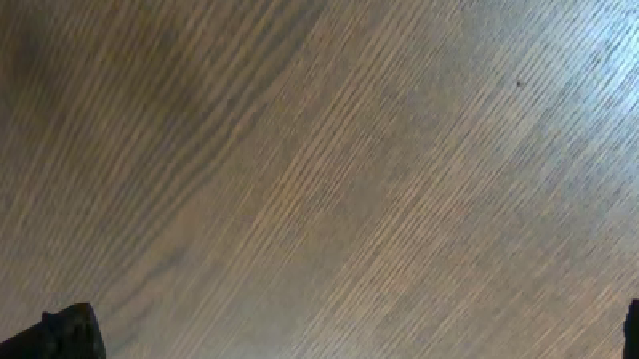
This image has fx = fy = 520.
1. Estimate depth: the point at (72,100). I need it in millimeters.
around 209 millimeters
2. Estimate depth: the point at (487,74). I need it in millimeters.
around 202 millimeters
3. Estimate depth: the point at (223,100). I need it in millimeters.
around 208 millimeters
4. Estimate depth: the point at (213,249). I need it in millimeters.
around 237 millimeters
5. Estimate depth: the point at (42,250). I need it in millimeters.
around 238 millimeters
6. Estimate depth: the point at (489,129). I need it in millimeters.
around 212 millimeters
